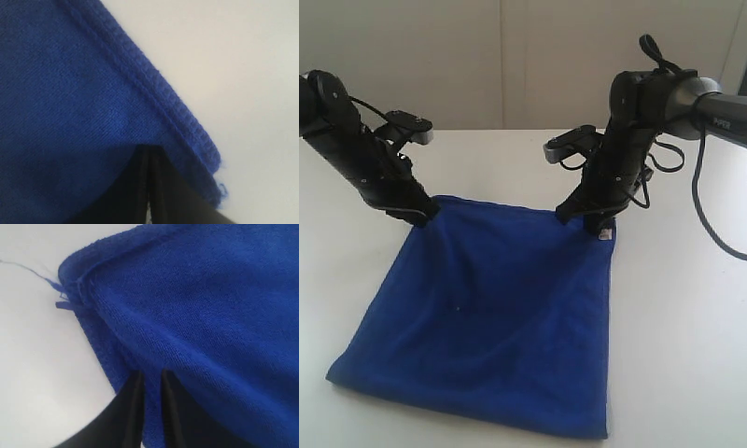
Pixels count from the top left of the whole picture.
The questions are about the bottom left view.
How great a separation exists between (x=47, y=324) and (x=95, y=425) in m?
0.113

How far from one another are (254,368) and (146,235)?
10.2 cm

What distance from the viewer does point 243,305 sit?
14.8 centimetres

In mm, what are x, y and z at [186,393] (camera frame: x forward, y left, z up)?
(91, -15, -27)

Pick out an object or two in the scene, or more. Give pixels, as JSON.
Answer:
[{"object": "loose thread", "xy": [28, 268]}, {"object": "towel", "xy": [196, 308]}]

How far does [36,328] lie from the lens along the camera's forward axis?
163mm

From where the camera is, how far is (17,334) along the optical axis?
161 millimetres

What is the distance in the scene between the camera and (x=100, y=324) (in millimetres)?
133

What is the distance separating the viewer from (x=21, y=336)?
0.161m

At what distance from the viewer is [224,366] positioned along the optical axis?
0.447 ft

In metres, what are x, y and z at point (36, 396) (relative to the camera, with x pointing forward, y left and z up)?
(0.160, 0.077, -0.049)

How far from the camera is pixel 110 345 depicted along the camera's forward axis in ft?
0.436

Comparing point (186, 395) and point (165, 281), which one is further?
point (165, 281)

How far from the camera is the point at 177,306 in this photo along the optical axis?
136 millimetres

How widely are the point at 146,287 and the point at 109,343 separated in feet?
0.127

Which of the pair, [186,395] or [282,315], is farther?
[282,315]
